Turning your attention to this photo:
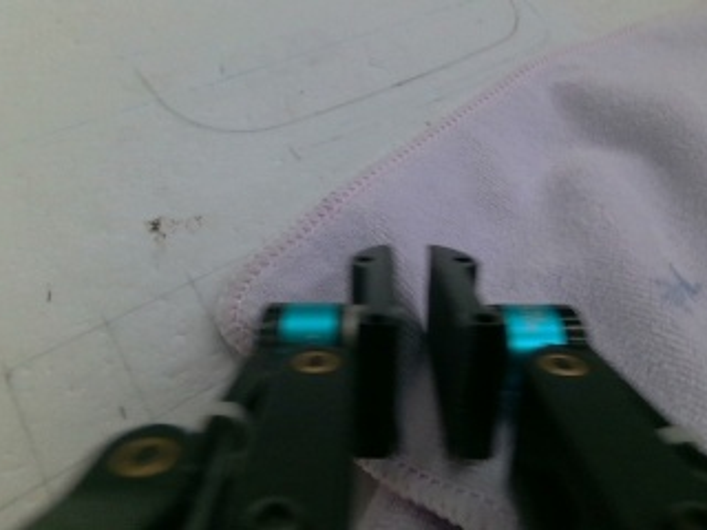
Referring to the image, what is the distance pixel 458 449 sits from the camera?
8.2 cm

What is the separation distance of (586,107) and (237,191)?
4.69 inches

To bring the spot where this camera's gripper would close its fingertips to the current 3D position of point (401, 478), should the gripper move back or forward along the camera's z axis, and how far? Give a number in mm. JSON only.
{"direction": "back", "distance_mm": 29}

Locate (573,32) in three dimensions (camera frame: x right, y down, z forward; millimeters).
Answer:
(87, -92, 186)

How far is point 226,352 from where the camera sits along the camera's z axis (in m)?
0.11

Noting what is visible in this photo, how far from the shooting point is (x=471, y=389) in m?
0.08

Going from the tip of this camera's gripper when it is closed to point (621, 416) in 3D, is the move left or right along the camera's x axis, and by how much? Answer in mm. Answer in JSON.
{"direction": "right", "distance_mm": 22}

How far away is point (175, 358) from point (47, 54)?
0.10m

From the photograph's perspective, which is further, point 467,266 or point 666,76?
point 666,76

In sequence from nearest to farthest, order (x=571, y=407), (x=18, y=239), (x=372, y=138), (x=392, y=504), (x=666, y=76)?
(x=571, y=407), (x=392, y=504), (x=18, y=239), (x=372, y=138), (x=666, y=76)

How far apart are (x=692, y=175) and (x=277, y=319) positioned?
0.14 m

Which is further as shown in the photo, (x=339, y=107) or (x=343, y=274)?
(x=339, y=107)

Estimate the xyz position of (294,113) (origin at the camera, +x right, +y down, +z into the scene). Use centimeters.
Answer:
(-1.7, -4.5, 14.3)

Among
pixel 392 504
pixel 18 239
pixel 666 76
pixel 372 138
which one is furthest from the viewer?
pixel 666 76

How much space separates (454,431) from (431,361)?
0.01 m

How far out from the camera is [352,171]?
132mm

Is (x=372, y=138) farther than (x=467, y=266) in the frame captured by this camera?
Yes

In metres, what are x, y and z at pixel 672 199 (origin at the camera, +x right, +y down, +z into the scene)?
(0.096, -0.020, 0.142)

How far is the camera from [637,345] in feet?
0.33

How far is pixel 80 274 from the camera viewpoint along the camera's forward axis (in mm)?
110

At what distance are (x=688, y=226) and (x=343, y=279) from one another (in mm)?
106

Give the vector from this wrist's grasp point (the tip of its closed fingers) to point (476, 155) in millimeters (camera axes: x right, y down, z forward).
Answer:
(23, -38, 21)

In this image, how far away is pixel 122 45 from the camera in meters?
0.15

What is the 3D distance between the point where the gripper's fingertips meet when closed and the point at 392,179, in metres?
0.03

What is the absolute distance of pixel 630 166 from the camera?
0.15m

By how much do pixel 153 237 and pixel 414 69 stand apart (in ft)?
0.33

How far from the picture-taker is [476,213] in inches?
4.78
